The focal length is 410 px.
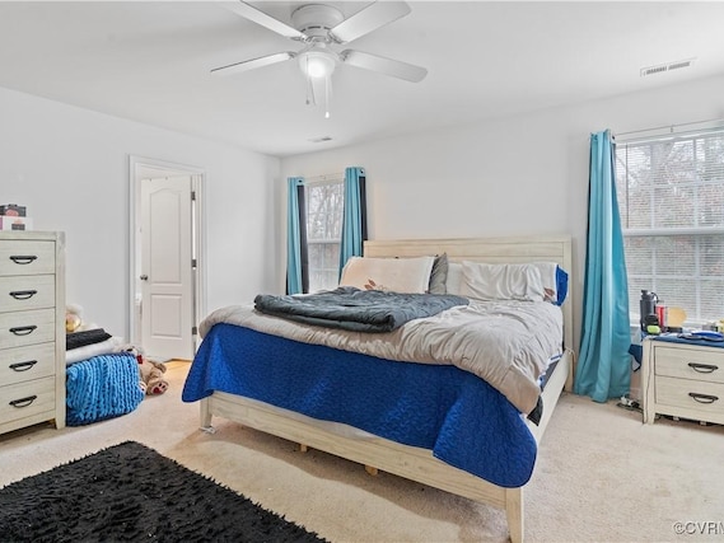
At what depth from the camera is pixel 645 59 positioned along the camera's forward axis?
2618 mm

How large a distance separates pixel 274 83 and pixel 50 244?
1794 mm

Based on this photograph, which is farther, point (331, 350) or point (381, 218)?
point (381, 218)

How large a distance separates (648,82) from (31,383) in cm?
451

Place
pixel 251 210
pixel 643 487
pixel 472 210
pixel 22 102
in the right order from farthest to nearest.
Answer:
pixel 251 210, pixel 472 210, pixel 22 102, pixel 643 487

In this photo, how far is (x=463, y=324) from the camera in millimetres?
1868

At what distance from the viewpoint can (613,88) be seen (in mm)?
3077

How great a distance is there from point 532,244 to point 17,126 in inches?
159

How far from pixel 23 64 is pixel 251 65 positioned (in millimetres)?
1561

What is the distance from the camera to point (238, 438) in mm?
2408

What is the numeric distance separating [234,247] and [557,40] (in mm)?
3517

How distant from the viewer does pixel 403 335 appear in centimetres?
184

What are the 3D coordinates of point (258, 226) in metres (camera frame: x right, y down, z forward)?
(-1.24, -0.53, 4.88)

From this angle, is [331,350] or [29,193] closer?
[331,350]

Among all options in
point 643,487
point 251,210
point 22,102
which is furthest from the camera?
point 251,210

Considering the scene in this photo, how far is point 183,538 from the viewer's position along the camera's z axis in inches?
60.7

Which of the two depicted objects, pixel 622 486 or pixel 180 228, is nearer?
pixel 622 486

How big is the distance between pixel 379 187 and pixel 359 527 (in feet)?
10.9

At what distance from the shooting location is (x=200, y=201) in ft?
13.7

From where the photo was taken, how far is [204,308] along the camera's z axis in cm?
421

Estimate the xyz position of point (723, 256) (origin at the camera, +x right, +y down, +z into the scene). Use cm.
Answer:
(250, -11, 296)

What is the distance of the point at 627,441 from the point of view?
95.9 inches

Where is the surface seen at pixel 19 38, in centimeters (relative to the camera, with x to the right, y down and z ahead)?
(-188, -128, 218)
